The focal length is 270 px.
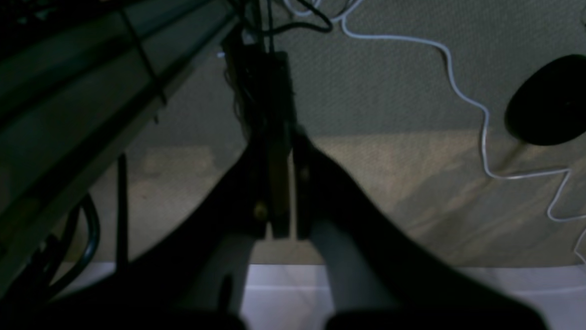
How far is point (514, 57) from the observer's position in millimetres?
550

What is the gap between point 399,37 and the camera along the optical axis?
1.743ft

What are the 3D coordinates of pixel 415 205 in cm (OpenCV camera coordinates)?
(36.3, 12.0, 81.4)

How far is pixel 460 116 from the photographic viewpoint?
63.5 cm

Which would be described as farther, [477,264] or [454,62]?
[477,264]

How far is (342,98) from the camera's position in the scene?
24.26 inches

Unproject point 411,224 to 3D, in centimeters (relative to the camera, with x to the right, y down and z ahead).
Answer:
(37.1, 18.5, 86.0)

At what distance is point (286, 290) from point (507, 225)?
2.511 feet

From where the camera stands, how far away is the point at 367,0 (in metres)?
0.494

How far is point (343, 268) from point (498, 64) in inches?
26.58

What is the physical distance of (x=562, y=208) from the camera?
80.1 centimetres

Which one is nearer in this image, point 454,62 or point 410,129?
point 454,62

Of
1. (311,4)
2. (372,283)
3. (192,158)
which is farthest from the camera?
(192,158)

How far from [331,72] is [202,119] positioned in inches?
12.95

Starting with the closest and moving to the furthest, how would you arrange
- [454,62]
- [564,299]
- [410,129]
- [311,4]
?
[311,4], [454,62], [410,129], [564,299]

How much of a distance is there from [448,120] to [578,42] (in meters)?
0.260

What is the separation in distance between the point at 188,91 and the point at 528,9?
2.276 feet

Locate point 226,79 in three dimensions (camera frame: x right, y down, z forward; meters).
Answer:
(-0.147, -0.189, 0.600)

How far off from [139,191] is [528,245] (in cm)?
126.5

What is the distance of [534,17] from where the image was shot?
506 millimetres

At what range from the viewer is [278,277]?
105.7 centimetres

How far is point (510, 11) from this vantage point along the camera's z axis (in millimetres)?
501

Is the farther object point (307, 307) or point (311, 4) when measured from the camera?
point (307, 307)
